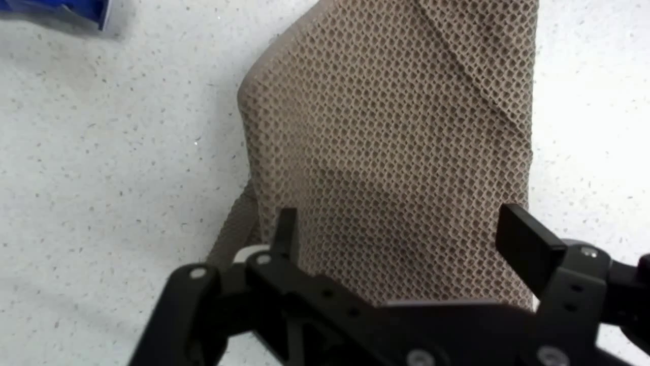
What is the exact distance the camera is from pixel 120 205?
0.239 m

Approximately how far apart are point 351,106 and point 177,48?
0.111 metres

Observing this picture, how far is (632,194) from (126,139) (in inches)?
12.83

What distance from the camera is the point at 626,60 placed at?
0.747 feet

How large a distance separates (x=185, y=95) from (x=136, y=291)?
134 millimetres

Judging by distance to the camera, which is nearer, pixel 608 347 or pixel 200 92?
pixel 200 92

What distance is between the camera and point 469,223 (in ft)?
0.711

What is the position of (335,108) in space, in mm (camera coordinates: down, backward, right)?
(-41, -218, 4)

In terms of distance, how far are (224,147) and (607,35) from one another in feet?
0.802

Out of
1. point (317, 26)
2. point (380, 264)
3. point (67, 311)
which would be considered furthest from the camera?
point (67, 311)

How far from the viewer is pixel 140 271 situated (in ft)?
0.807

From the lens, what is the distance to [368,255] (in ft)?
0.753

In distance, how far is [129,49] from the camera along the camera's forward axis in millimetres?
224

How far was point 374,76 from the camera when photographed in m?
0.216

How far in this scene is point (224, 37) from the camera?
224 millimetres

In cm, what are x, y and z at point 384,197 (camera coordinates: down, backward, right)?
(1.1, -22.2, 3.4)

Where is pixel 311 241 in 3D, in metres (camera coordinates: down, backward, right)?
(0.039, -0.230, -0.011)

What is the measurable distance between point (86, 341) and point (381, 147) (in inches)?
9.37

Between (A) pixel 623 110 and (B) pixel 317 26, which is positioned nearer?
(B) pixel 317 26

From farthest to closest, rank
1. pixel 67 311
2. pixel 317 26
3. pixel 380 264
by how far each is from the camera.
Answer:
pixel 67 311
pixel 380 264
pixel 317 26

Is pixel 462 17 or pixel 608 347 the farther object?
pixel 608 347

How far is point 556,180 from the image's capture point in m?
0.239

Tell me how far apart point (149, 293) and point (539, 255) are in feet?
0.763
